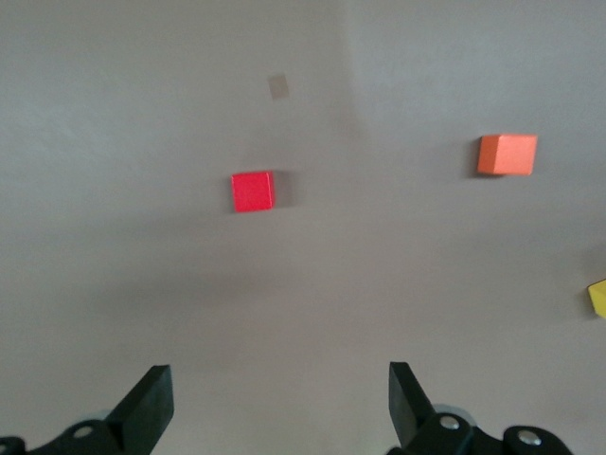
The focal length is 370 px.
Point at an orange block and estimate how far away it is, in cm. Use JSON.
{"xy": [506, 154], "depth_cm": 46.1}
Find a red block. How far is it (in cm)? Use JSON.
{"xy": [251, 187], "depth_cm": 47.2}
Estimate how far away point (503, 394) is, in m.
0.590
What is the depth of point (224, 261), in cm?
53.9
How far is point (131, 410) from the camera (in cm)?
11.5
